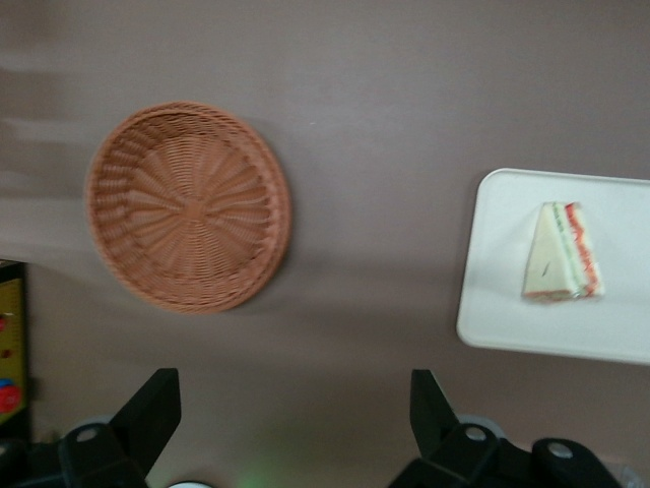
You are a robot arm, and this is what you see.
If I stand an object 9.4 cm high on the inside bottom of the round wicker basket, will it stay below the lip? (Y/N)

N.

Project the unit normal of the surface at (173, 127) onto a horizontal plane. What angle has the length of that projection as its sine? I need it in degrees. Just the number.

54

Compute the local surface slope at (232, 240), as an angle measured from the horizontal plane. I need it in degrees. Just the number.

2

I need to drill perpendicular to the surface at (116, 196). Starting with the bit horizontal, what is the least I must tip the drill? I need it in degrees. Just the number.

40

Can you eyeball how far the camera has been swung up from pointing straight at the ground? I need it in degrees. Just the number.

11

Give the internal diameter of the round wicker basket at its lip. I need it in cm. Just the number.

27.5

